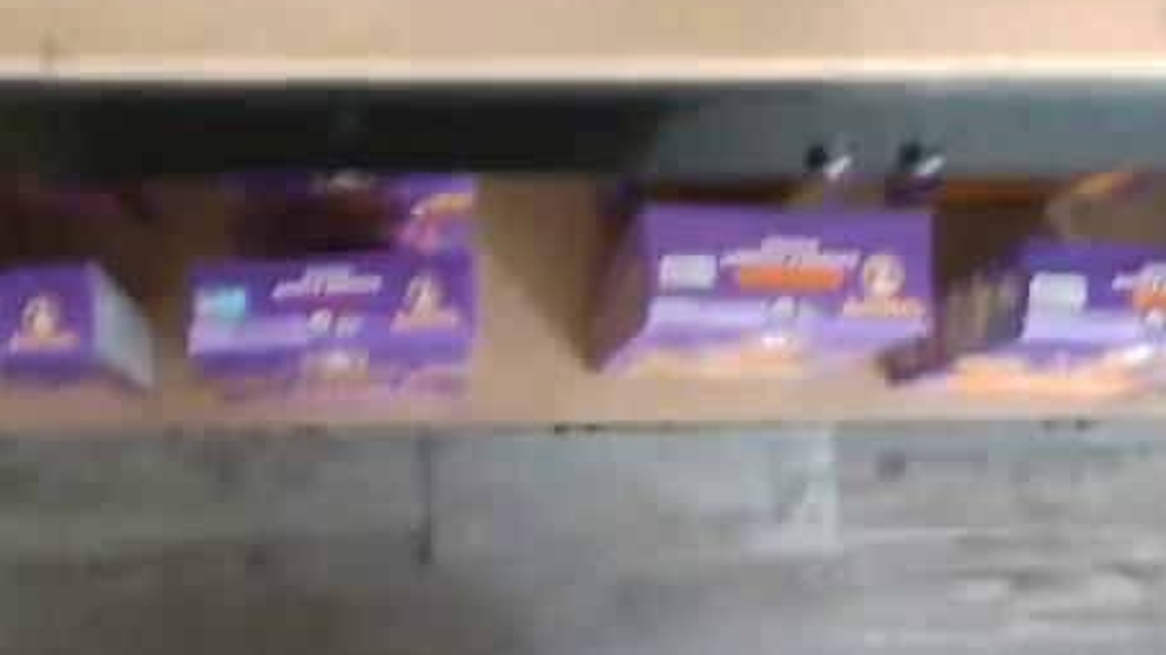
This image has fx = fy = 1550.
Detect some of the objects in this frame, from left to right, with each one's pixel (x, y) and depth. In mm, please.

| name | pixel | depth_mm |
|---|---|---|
| purple box | [279, 215] | 875 |
| purple box | [367, 328] | 754 |
| purple box | [690, 290] | 756 |

